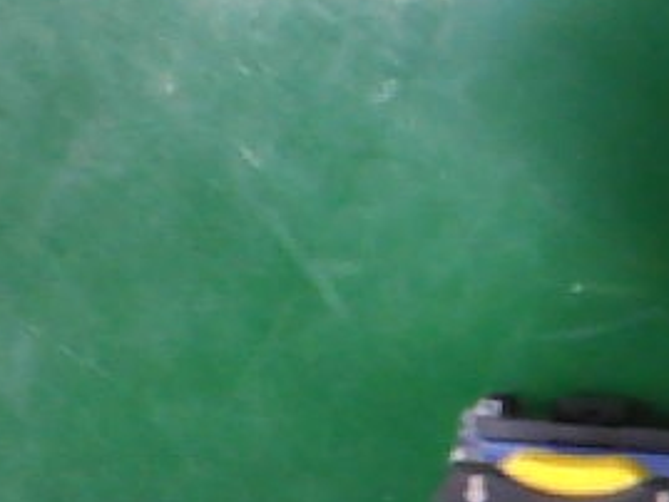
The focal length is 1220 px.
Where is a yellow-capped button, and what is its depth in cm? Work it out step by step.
Position in the image: (575, 475)
Endpoints: (503, 470), (647, 479)
Apparent size = √((647 - 503)² + (479 - 470)²) = 144 px
True size ≈ 1.3 cm
Distance = focal length · true size / apparent size = 1220 · 1.3 / 144 = 11.0 cm
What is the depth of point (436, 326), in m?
0.153
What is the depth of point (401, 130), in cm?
14.7
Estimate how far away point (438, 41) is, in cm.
14.3
